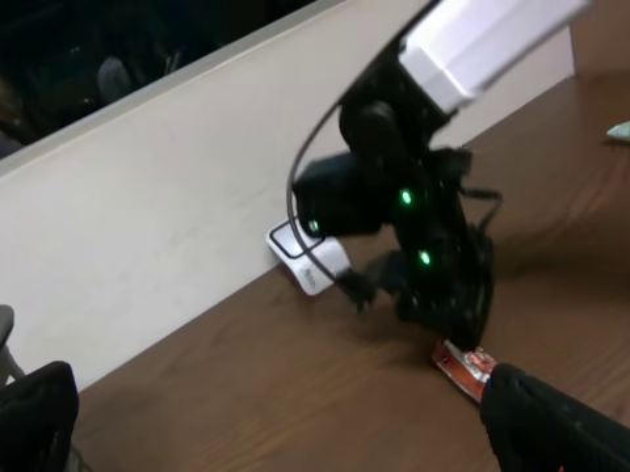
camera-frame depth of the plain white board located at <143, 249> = 0.666 metres
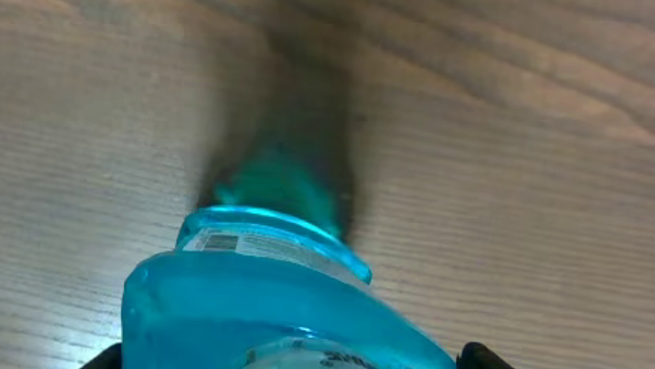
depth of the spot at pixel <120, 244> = 0.209 metres
